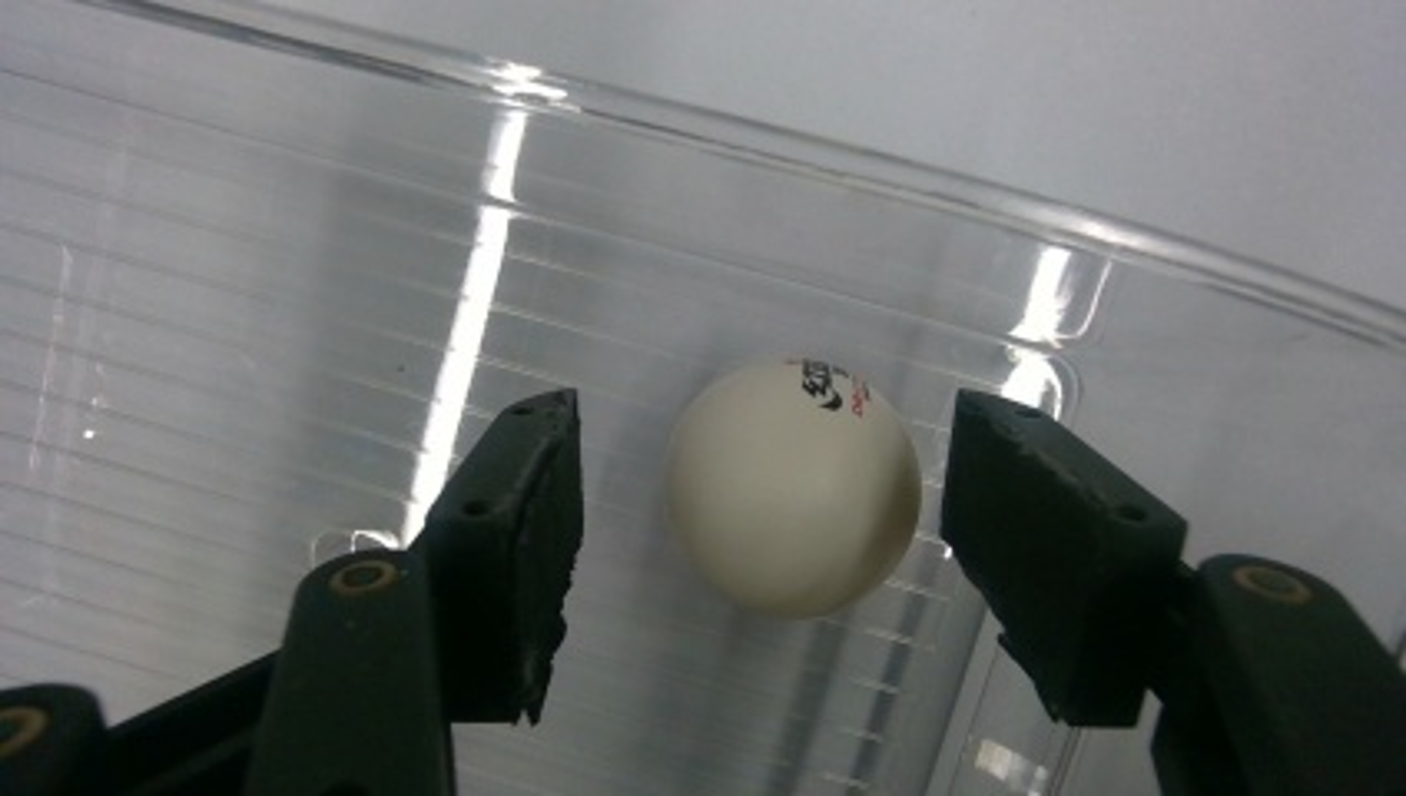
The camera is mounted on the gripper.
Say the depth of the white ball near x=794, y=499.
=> It's about 9.2 centimetres away.
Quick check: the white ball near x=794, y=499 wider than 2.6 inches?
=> No
